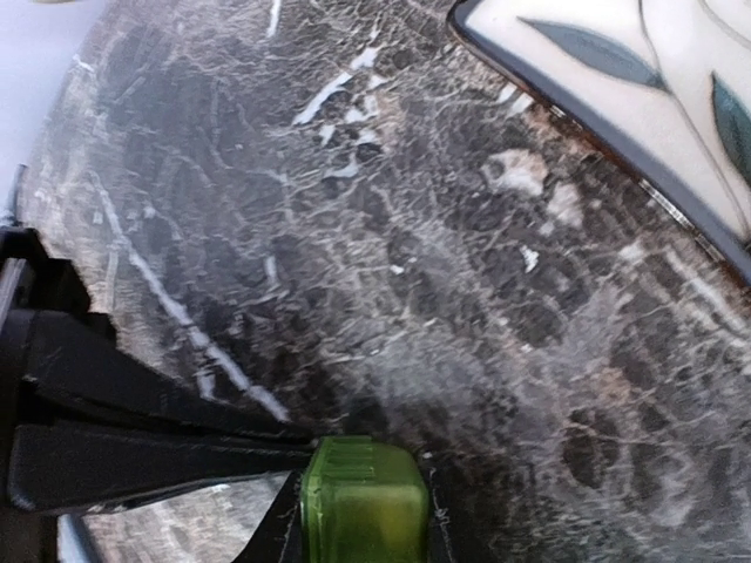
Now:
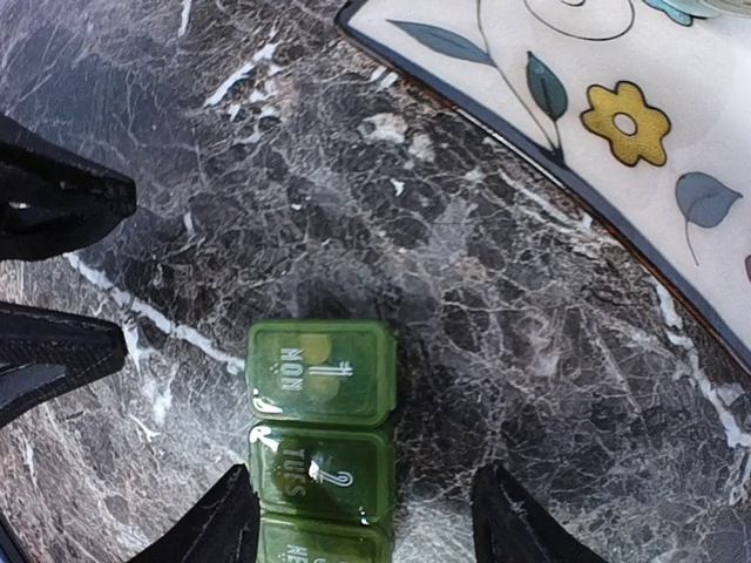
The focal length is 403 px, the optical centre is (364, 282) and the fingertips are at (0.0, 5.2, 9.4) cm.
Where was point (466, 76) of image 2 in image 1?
[627, 105]
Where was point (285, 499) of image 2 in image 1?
out of view
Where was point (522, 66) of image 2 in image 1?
[706, 94]
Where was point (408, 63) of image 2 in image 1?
[548, 85]
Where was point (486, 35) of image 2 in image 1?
[654, 46]
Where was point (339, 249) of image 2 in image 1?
[446, 333]
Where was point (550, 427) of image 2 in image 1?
out of view
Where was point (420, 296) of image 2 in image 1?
[540, 410]
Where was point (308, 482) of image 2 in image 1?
out of view
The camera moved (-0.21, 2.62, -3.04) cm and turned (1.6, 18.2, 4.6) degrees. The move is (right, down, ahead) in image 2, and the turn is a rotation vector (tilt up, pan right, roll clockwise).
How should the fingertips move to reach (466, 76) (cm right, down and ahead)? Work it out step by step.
Match in image 1: (627, 105)
Lens distortion: significant, but it mostly cancels in the depth
With the camera's turn undone = (627, 105) rotated by (-1.6, -18.2, -4.6) degrees = (458, 127)
Disparity in y = 127 - 76 = 51 px
Pixels from centre = 127 - 282 = -155 px
Depth = (focal length * move down - pixels from centre * move ahead) / disparity = (403 * 2.62 - (-155) * (-3.04)) / 51 = (1055.86 - 471.2) / 51 = 584.66 / 51 = 11.5 cm
Right of the camera: about 3.3 cm
Down from the camera: about -6.6 cm
Offset = (right, down, depth) - fingertips = (3.3, -6.6, 11.5) - (0.0, 5.2, 9.4) = (3.3, -11.8, 2.1) cm
If I closed now, would that point be between the fingertips? no
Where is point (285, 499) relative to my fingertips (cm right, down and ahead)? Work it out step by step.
Match in image 1: out of view, so can't triangulate
Estimated depth: about 10.2 cm
Right of the camera: about -2.2 cm
Down from the camera: about 6.2 cm
Offset = (right, down, depth) - fingertips = (-2.2, 6.2, 10.2) - (0.0, 5.2, 9.4) = (-2.2, 1.0, 0.8) cm
If I closed now, would that point be between the fingertips? maybe
